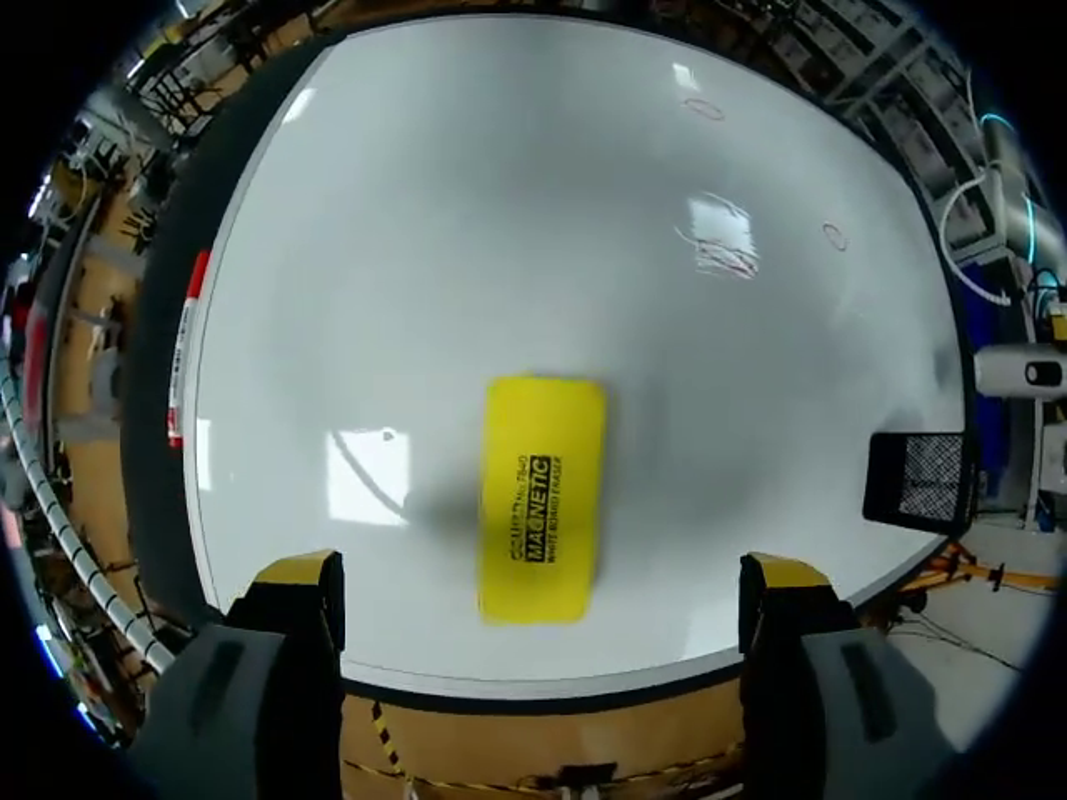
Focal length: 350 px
[request] Quick check: the yellow eraser at x=542, y=420 wider than 2 cm? (yes/no)
[reply] Yes
[request] the depth at the yellow eraser at x=542, y=420?
[reply] It's roughly 14.1 cm from the lens.
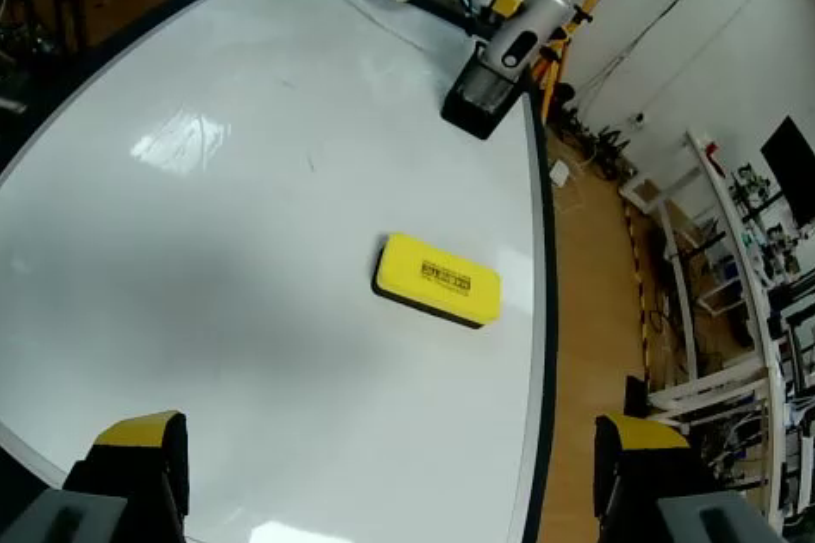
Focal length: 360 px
[request] the depth at the yellow eraser at x=423, y=276?
[reply] It's roughly 28.9 cm from the lens.
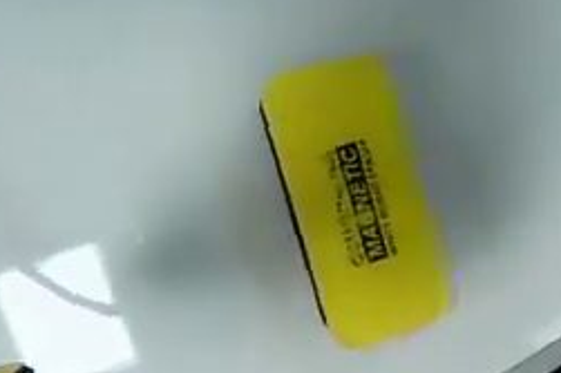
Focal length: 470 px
[request] the depth at the yellow eraser at x=372, y=246?
[reply] It's roughly 17.5 cm from the lens.
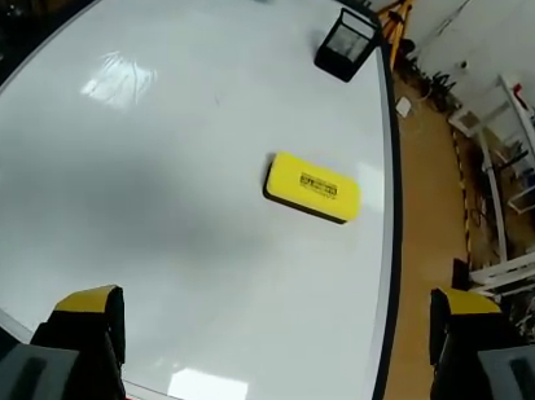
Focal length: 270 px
[request] the depth at the yellow eraser?
[reply] It's roughly 28.9 cm from the lens.
